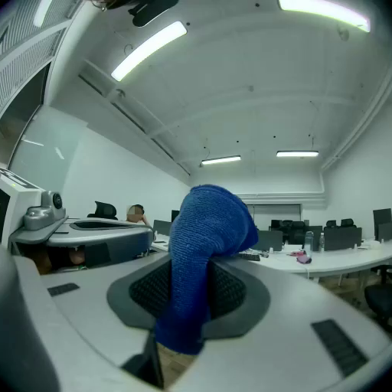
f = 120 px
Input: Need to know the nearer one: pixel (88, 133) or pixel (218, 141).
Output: pixel (88, 133)
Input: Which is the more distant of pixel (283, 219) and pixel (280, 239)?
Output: pixel (283, 219)
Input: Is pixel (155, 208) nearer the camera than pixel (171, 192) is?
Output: yes
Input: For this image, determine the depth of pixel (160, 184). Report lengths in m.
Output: roughly 3.43 metres
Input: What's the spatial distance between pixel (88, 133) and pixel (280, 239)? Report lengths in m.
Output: roughly 3.58 metres
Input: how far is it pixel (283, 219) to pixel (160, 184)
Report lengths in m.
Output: roughly 4.37 metres
